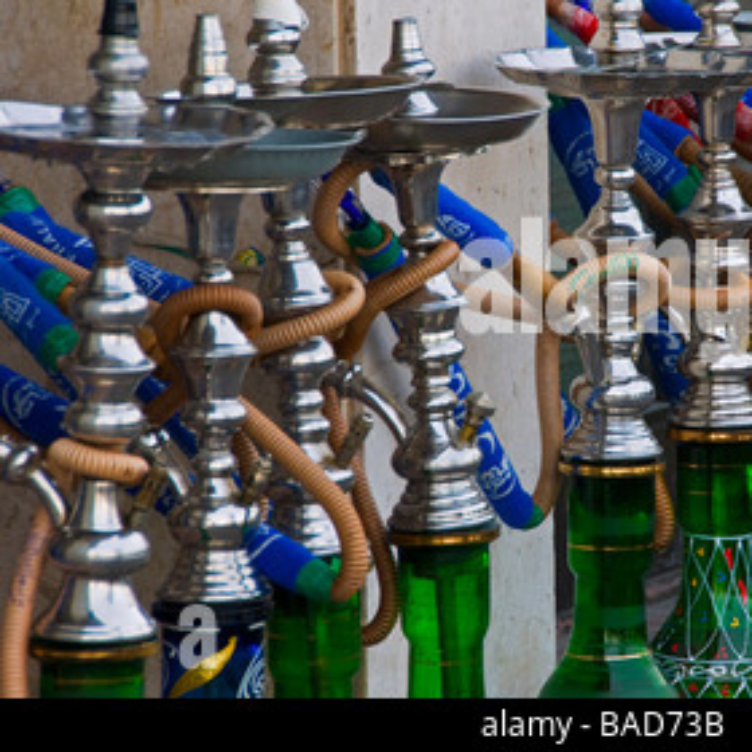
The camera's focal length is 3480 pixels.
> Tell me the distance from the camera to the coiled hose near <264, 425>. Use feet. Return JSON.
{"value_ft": 9.7}
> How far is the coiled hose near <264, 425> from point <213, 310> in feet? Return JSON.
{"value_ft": 0.4}
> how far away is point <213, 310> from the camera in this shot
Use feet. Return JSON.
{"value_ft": 9.4}
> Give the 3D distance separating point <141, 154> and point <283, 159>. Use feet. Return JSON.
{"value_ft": 0.5}
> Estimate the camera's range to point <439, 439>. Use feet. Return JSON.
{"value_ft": 10.1}
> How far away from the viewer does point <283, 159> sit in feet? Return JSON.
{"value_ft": 9.3}
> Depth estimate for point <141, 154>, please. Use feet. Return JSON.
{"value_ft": 8.9}
